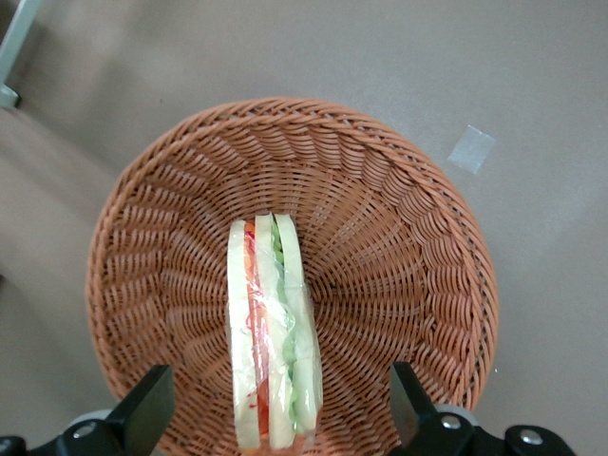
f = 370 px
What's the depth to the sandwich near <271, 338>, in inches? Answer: The sandwich near <271, 338> sits about 8.6 inches away.
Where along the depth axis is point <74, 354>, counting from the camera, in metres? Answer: It's 0.353 metres away.
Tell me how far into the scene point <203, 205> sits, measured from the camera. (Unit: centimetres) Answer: Roughly 30.4 centimetres.
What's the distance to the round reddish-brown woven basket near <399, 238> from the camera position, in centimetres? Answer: The depth is 28.2 centimetres.
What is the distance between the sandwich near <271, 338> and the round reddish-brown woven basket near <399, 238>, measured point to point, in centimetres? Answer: Roughly 12.6 centimetres.
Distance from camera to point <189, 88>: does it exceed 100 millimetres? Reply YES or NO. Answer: YES.
